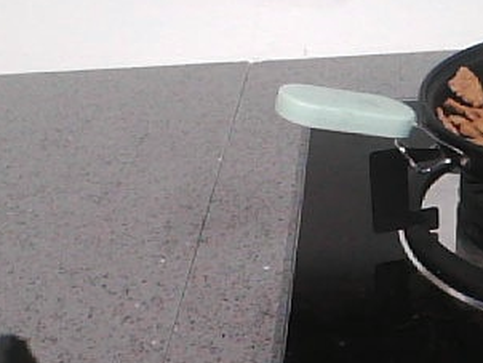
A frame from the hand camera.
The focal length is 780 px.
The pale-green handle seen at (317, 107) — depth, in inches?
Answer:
13
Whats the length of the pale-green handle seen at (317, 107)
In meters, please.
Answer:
0.06
